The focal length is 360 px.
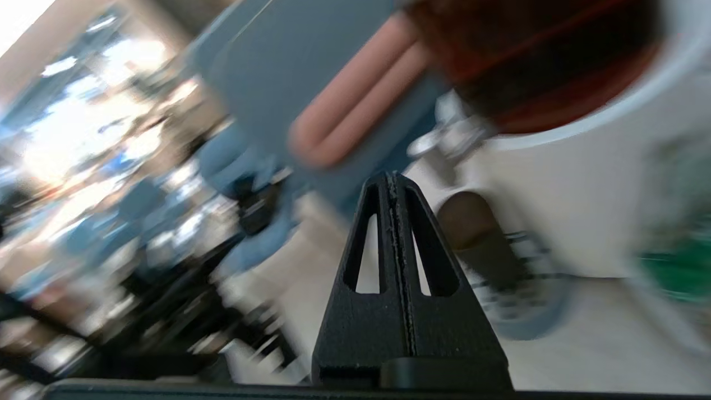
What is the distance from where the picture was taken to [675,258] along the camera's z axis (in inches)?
12.18

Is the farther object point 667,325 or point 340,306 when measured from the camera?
point 667,325

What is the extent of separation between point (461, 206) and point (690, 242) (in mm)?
193

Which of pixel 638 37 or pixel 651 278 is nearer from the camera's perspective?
pixel 638 37

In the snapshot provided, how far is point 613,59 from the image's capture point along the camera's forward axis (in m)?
0.250

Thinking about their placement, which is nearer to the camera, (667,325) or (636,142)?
(636,142)

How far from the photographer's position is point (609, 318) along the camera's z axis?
37.6 centimetres

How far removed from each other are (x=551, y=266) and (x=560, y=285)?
23 millimetres

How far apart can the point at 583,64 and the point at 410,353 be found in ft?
0.889

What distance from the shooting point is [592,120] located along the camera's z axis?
0.258 m

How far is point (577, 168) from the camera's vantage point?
0.287 m

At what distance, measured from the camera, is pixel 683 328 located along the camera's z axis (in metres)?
0.301

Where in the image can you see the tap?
(452, 138)

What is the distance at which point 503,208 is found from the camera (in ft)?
1.261

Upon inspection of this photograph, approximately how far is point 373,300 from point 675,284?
0.359 m

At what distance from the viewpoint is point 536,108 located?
0.278 m

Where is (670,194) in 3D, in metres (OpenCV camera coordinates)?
(0.268, -0.005, 0.302)

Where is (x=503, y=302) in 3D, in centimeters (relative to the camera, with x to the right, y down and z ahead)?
(16.9, 11.7, 41.0)

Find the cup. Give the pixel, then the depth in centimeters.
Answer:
[480,244], 36.2 centimeters
